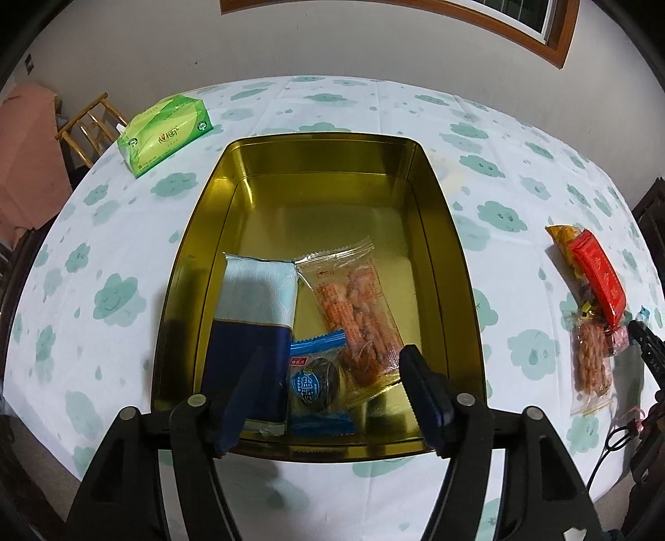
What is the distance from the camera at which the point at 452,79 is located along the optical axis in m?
0.611

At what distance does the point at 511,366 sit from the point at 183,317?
23.8 centimetres

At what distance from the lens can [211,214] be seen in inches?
7.11

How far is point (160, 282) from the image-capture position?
0.187 metres

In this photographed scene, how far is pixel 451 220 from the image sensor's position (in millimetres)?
153

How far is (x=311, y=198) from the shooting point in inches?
8.85

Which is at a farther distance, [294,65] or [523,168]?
[294,65]

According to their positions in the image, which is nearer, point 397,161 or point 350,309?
point 350,309

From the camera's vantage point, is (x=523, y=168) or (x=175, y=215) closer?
(x=175, y=215)

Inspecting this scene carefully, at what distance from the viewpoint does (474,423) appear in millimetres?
60

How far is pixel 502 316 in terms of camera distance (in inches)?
6.91

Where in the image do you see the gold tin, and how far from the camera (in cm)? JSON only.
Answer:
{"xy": [437, 217], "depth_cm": 17.5}

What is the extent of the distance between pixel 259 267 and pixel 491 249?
0.667ft

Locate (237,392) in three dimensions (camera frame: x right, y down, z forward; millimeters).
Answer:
(-32, 38, 79)

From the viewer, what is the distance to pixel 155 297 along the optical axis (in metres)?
0.181

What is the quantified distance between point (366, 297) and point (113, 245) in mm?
275

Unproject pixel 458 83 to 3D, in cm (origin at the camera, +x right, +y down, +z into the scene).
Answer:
(45.0, -70.7, 61.9)

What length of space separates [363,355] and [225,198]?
0.559 ft
